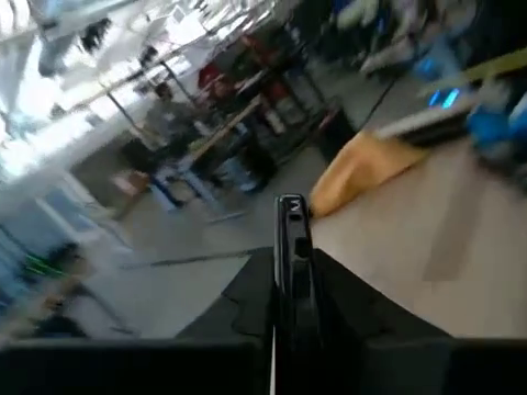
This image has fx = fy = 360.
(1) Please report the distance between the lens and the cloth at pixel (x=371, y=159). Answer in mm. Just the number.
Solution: 657
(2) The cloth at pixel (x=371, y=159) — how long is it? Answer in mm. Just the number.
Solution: 191
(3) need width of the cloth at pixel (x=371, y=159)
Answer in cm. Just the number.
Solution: 10.0
